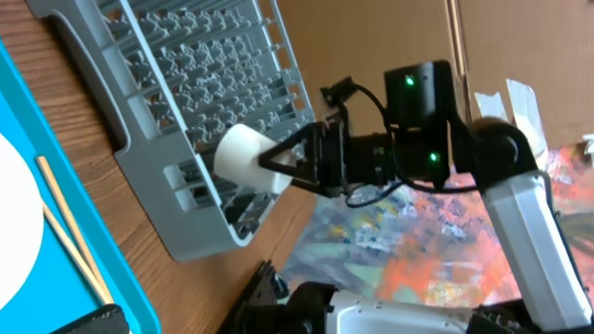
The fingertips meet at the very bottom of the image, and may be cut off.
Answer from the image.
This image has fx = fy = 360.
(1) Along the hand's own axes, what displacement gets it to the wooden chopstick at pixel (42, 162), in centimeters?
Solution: In the end effector's own frame, reaching the wooden chopstick at pixel (42, 162) takes a move of 24.3 cm to the left, 4.5 cm down and 24.5 cm forward.
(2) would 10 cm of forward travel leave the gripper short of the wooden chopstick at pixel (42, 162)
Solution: Yes.
